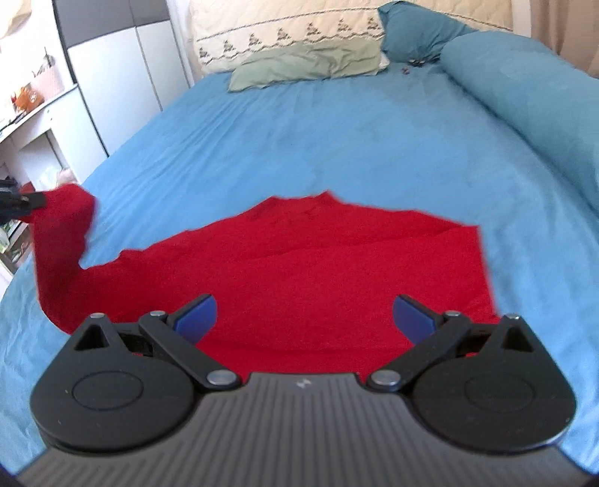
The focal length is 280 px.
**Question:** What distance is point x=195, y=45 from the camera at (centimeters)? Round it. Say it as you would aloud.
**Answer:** One hundred eighteen centimetres.

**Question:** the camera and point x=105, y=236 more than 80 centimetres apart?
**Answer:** Nope.

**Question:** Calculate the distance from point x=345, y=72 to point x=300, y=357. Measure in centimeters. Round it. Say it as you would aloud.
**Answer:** Ninety-seven centimetres.

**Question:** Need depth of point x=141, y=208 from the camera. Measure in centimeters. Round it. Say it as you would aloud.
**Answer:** Forty-seven centimetres.

